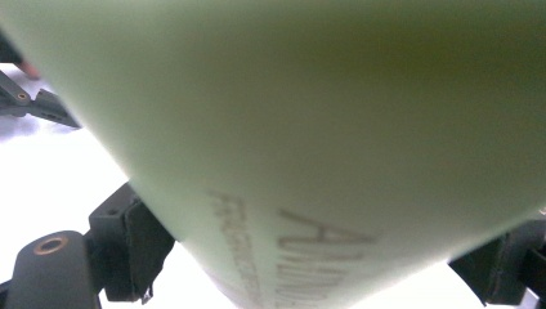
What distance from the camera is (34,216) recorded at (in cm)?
19.8

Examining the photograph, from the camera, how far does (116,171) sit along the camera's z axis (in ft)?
0.72

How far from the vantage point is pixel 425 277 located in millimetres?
173

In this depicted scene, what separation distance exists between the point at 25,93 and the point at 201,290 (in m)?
0.20

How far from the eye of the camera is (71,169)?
222 mm

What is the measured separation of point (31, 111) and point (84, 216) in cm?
9.5

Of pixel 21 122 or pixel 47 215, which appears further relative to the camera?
pixel 21 122

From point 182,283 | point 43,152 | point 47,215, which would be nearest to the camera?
point 182,283

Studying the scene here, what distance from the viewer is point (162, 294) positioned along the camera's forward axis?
0.552 feet

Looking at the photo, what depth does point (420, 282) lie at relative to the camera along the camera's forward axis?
0.17m

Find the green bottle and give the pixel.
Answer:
[290, 129]

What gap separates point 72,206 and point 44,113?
0.08 m

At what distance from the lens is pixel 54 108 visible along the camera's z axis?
0.22m

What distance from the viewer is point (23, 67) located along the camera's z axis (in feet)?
0.87

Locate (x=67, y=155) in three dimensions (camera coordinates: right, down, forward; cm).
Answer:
(-17.0, 0.1, 23.0)

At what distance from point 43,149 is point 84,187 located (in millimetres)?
61

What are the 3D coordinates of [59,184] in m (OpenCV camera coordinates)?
(-0.164, 0.024, 0.214)
